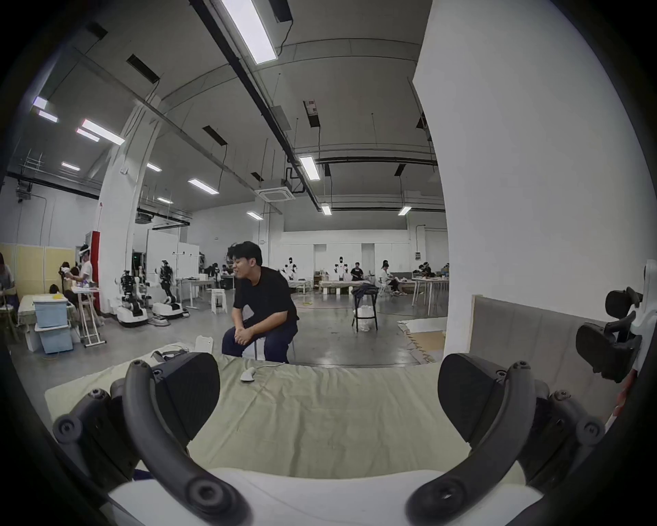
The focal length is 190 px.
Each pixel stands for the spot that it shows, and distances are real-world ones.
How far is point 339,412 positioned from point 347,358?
1.645 m

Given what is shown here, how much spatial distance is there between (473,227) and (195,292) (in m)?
6.856

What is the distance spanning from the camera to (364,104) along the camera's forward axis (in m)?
4.123

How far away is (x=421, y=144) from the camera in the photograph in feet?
18.398

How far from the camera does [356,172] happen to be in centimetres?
811.3

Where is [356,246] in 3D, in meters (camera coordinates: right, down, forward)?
(1.209, -0.763, 8.619)

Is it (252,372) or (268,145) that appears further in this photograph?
(268,145)

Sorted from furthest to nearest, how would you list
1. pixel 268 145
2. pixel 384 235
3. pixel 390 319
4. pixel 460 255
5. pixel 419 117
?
pixel 384 235 → pixel 268 145 → pixel 419 117 → pixel 390 319 → pixel 460 255

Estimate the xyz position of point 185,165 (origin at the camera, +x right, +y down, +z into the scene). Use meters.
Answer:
(-5.688, -3.923, 5.726)

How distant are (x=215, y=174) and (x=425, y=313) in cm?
912.1

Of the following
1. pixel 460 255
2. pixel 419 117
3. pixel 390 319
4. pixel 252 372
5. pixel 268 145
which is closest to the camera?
pixel 252 372

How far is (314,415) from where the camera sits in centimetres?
57.2

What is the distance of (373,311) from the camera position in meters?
3.101

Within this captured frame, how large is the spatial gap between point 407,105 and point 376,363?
6.080 metres

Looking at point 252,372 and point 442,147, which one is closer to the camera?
point 252,372

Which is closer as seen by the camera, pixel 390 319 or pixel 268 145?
pixel 390 319

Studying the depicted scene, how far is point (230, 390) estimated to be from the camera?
671 millimetres

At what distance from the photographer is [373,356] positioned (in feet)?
6.973

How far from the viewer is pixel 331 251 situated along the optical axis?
865.5 cm

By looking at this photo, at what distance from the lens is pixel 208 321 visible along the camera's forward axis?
3243mm

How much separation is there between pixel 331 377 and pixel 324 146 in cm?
702.8

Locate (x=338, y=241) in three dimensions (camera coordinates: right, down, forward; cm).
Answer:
(43.2, -98.3, 869.6)

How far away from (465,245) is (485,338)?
64.7cm
